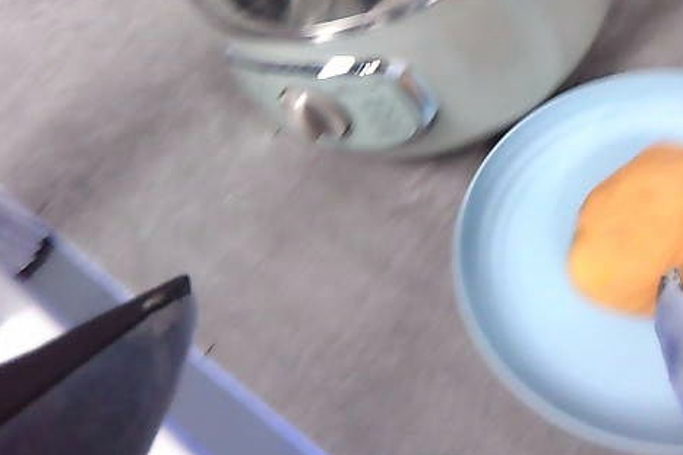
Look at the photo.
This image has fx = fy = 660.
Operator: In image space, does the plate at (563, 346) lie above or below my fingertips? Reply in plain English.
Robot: In the picture, the plate at (563, 346) is below the fingertips.
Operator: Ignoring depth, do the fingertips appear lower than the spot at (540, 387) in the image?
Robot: No.
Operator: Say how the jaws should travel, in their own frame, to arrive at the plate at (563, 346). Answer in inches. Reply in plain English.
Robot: 2.7 inches to the right, 5.2 inches down and 6.4 inches forward, gripper frame.
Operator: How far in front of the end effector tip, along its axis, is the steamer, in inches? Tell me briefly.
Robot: Something like 7.9 inches.
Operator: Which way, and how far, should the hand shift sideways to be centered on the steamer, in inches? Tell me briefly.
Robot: Best guess: 0.2 inches to the left.
